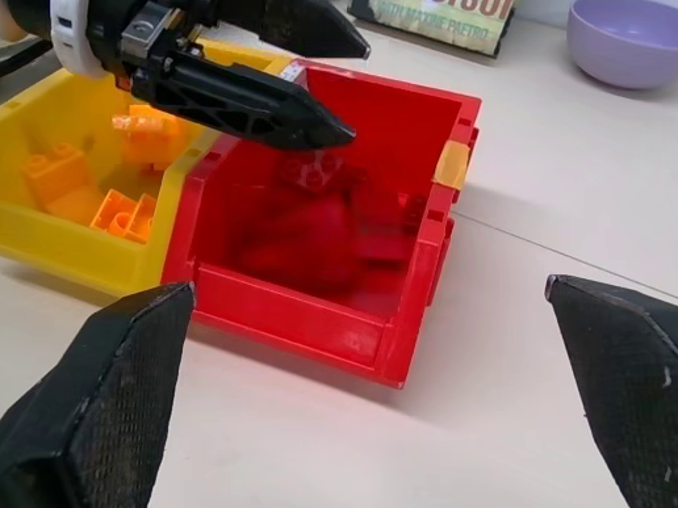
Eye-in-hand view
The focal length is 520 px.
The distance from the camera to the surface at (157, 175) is 33.5 centimeters.
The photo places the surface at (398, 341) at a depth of 21.7 centimeters.
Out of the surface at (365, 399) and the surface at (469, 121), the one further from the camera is the surface at (469, 121).
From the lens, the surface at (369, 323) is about 22.0 centimeters away.
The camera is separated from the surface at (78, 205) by 28.5 centimeters.
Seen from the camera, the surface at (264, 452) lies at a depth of 22.1 centimeters.
